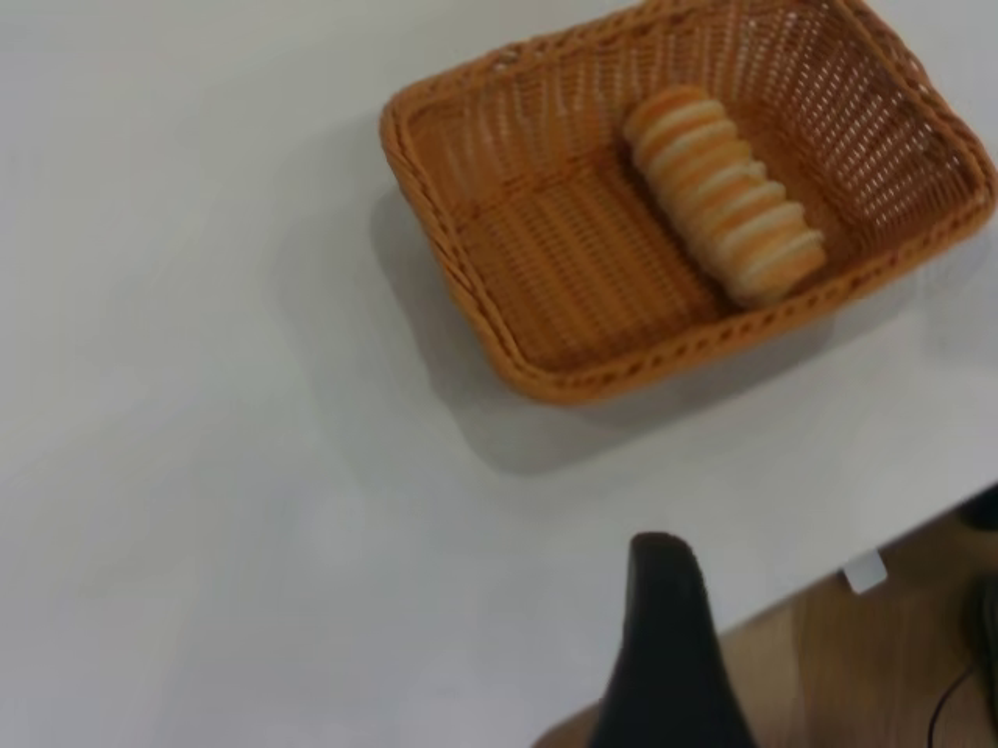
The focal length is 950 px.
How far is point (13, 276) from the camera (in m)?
0.519
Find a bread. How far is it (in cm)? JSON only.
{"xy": [724, 214], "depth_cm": 50.9}
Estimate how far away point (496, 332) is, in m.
0.443
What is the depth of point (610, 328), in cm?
52.6
